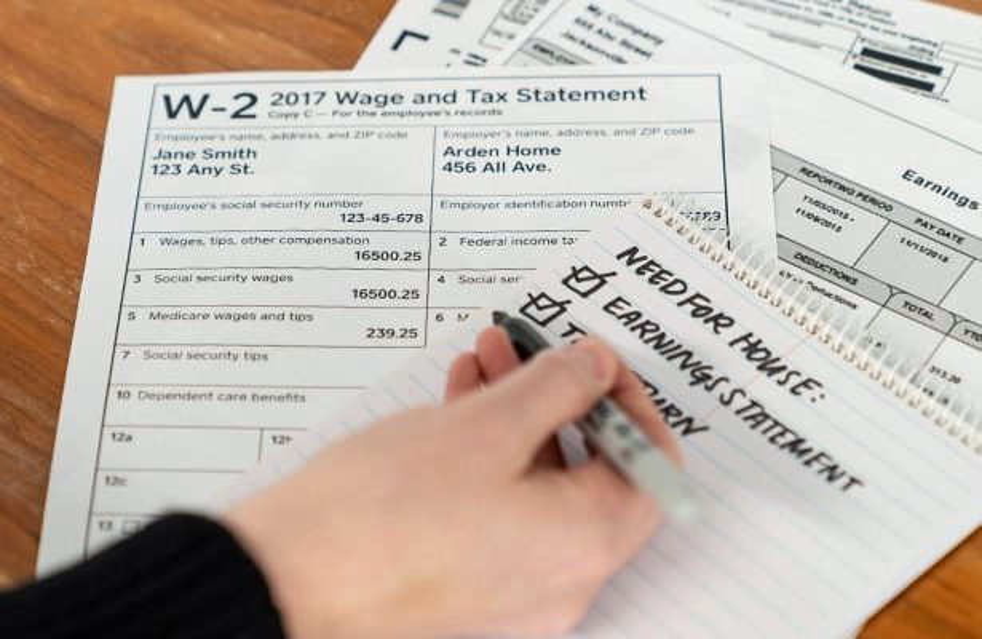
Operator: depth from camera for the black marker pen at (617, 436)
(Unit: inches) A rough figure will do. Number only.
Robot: 19
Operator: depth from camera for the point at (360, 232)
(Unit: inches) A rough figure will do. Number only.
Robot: 24
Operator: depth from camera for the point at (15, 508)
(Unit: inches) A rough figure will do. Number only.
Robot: 21
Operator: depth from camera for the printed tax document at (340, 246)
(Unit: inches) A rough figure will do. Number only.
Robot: 24
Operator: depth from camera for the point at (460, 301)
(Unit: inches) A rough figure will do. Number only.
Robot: 23
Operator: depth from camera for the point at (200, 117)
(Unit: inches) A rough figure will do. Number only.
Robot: 25
